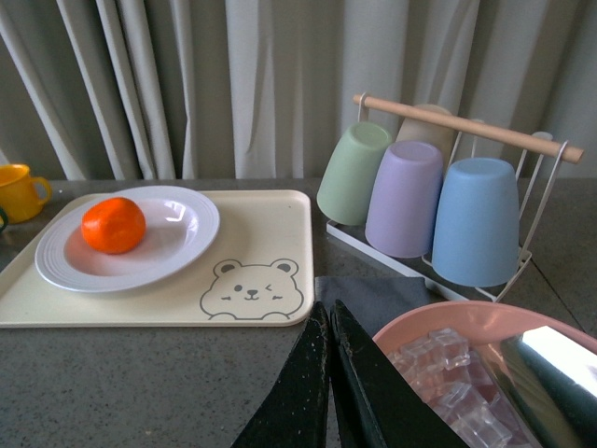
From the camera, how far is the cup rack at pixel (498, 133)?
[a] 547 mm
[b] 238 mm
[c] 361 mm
[c] 361 mm
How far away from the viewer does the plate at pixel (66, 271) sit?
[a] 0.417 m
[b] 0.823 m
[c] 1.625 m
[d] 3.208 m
[a] 0.417 m
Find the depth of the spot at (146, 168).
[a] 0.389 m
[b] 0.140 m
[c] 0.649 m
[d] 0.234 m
[c] 0.649 m
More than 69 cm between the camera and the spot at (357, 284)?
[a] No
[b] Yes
[a] No
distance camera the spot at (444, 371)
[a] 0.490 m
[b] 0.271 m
[b] 0.271 m
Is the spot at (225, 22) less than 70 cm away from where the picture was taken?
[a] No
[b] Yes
[b] Yes
